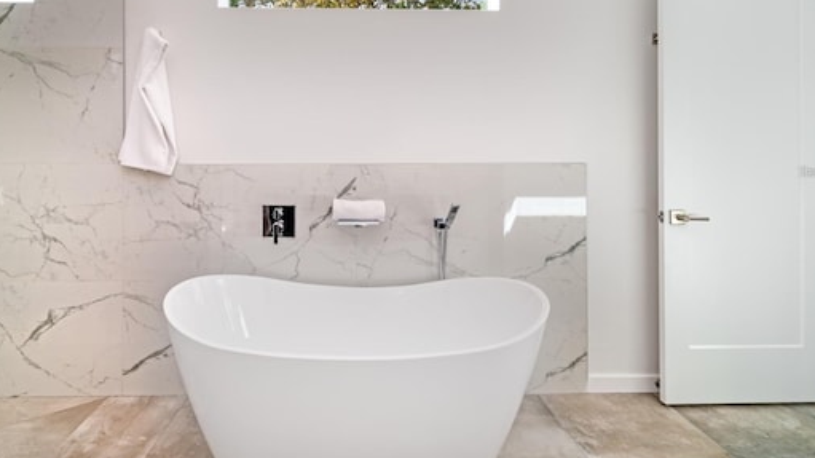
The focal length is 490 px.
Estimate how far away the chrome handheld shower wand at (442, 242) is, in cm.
225.8
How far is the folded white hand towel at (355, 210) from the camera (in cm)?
214.1
